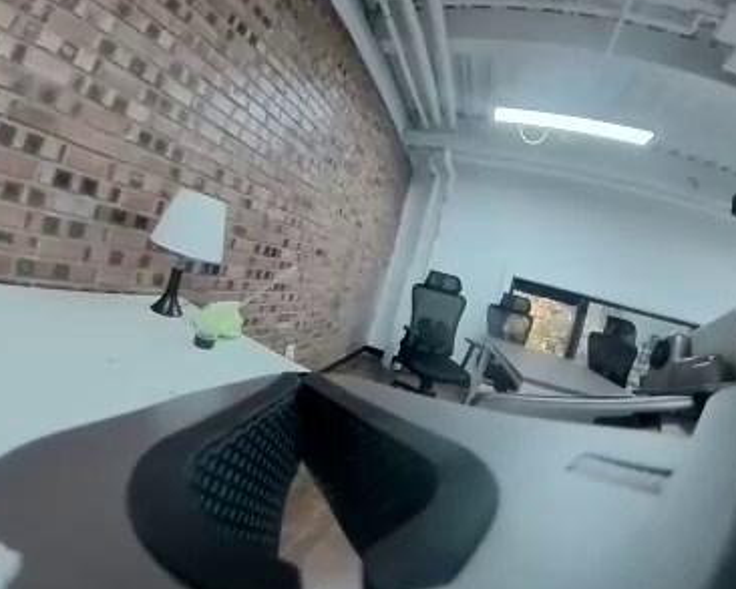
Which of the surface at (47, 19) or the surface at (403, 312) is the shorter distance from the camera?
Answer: The surface at (47, 19)
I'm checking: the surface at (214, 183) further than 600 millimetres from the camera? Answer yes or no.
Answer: Yes
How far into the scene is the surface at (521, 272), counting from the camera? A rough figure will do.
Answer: 3301 millimetres
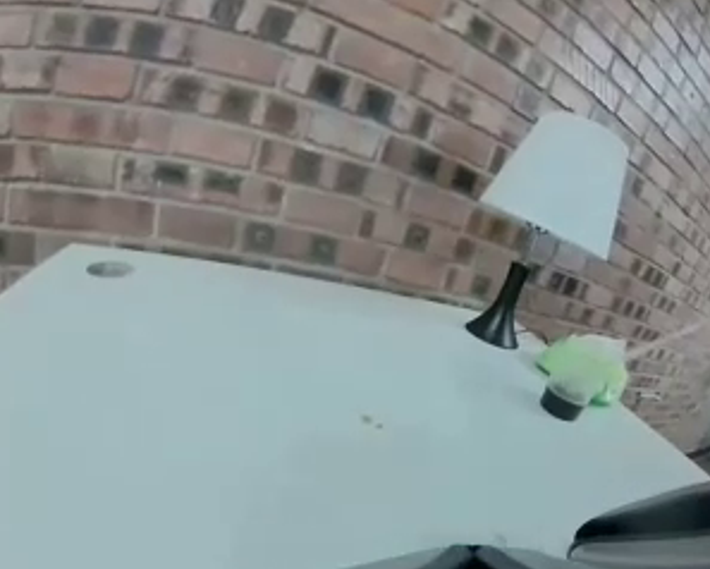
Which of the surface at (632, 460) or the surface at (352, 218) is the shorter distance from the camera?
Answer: The surface at (632, 460)
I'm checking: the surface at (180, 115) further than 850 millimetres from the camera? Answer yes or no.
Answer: No
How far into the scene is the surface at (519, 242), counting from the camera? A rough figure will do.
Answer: 683 millimetres
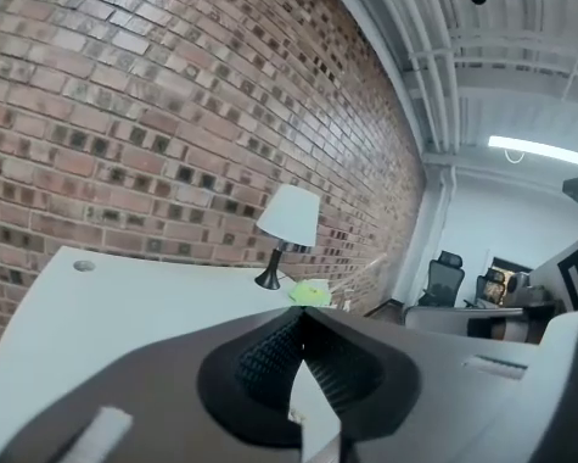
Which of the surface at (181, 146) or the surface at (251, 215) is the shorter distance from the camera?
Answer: The surface at (181, 146)
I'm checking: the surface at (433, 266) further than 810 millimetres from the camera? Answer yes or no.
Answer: Yes
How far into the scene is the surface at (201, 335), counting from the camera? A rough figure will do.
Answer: 69 millimetres
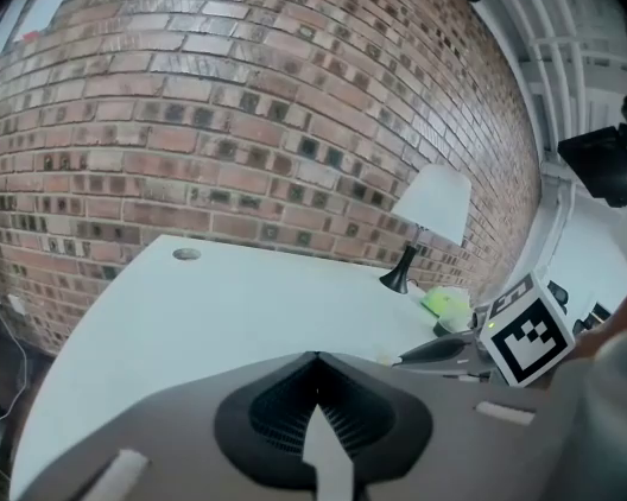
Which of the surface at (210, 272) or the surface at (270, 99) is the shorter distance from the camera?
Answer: The surface at (210, 272)
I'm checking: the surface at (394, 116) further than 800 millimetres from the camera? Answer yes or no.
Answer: No
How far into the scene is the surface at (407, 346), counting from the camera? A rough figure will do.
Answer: 267 millimetres
